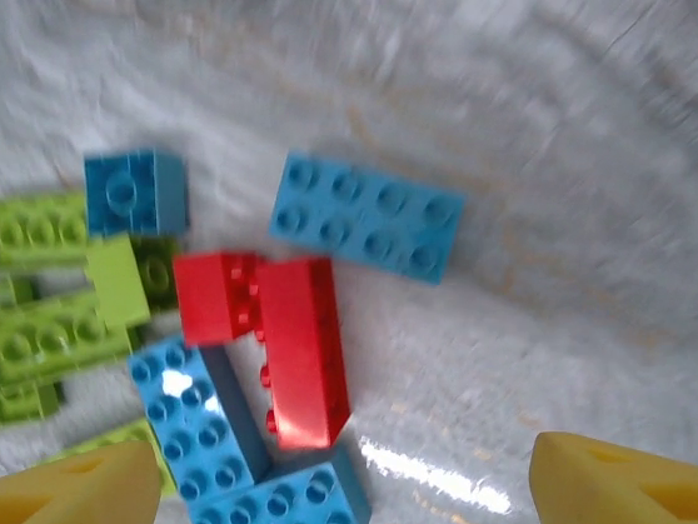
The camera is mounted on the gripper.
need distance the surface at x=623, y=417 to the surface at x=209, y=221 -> 7 inches
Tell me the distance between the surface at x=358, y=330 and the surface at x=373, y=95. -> 4 inches
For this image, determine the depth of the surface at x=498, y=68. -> 7 inches
